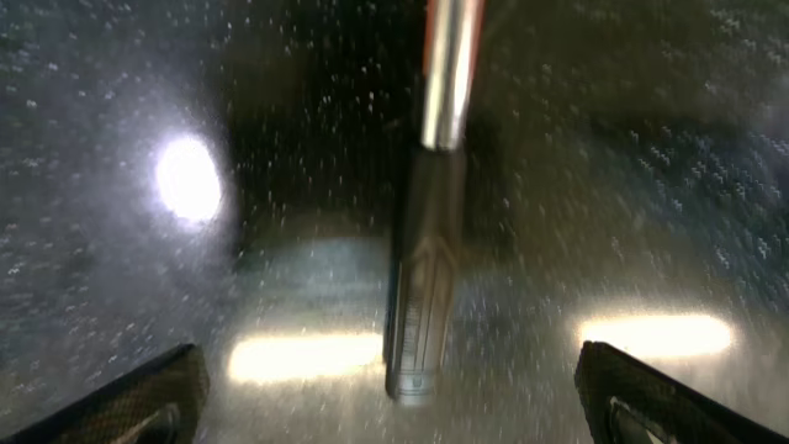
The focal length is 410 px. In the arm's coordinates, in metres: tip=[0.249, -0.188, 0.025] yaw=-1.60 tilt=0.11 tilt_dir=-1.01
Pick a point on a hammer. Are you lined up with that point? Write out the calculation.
Hammer: at (424, 247)
Where the gripper would land: (387, 296)
Offset right in the picture ≈ 0.009 m
Offset up in the picture ≈ 0.018 m
Picture right, in the arm's axes = (cos(yaw), sin(yaw)) = (cos(-1.60), sin(-1.60)) = (-0.029, -1.000)
Picture up, in the arm's axes = (-sin(yaw), cos(yaw)) = (1.000, -0.029)
Move = offset right × picture right + offset up × picture up = 0.009 × (-0.029, -1.000) + 0.018 × (1.000, -0.029) = (0.018, -0.010) m
Goal = tip + move = (0.249, -0.188) + (0.018, -0.010) = (0.267, -0.198) m
Distance to move = √(0.018² + (-0.010)²) = 0.021 m
Lined up (within 0.02 m)? 0.021 ≥ 0.02, so no
